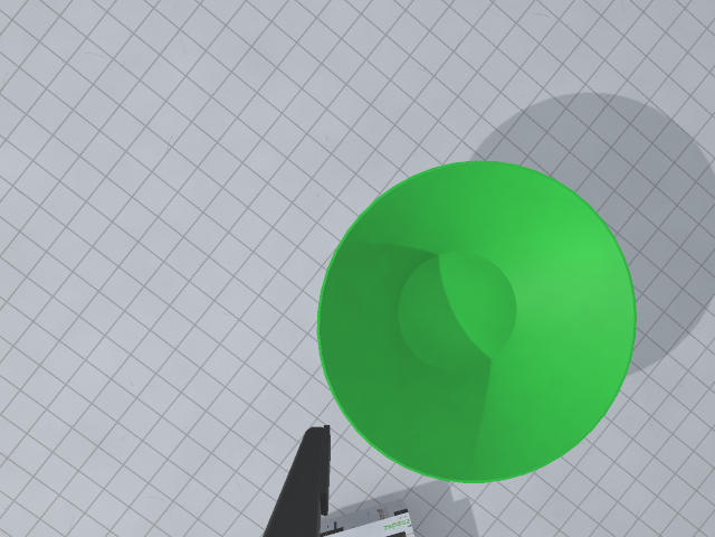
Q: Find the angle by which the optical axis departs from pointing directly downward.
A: 6 deg
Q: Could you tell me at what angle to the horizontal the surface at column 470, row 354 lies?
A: 0 deg
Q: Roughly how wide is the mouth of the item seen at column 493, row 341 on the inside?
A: 19 cm
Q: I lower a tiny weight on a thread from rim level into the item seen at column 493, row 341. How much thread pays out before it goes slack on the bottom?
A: 5 cm
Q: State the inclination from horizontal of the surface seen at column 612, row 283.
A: 48 deg
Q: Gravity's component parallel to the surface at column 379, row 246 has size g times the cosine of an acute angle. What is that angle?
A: 44 deg
